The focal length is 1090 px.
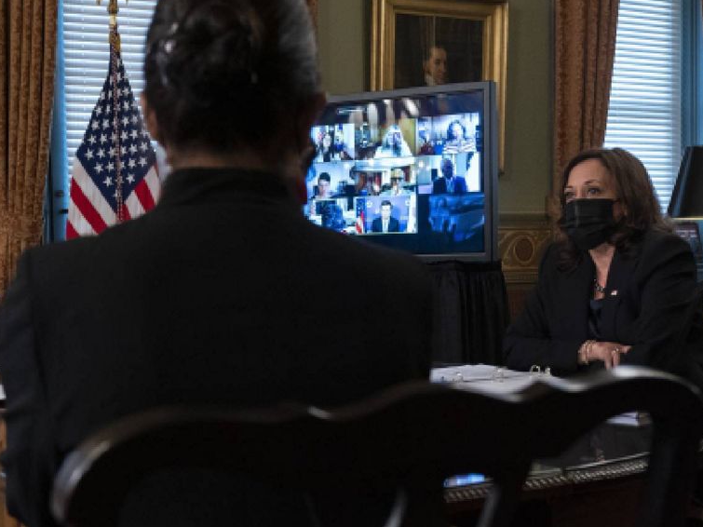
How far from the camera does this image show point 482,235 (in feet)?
21.4

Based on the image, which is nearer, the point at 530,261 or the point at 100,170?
the point at 100,170

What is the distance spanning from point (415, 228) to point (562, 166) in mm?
1608

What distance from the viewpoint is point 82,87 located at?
21.2 feet

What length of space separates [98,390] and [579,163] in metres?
2.67

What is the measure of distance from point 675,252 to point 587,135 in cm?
490

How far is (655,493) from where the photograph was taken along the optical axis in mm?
941

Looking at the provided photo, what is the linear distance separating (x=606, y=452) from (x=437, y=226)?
460cm

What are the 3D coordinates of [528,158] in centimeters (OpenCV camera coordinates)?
(128, -76, 800)

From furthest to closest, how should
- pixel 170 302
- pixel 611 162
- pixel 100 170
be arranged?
pixel 100 170 > pixel 611 162 > pixel 170 302

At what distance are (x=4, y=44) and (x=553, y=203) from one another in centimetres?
397

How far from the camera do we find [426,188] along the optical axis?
664cm

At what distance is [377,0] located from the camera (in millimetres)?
7280

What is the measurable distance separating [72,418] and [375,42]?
21.1ft

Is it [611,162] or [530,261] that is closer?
[611,162]

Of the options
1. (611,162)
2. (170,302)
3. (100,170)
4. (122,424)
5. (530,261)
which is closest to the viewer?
(122,424)

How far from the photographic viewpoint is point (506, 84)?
7888 mm

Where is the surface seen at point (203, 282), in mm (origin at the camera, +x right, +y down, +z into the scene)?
(-139, 18, 1014)

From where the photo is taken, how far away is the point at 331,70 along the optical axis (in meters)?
7.23

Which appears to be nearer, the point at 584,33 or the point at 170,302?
the point at 170,302

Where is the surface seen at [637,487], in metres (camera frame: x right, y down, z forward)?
(0.53, 0.41, 2.05)

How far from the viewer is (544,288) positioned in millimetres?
3583

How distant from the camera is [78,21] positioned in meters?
6.44
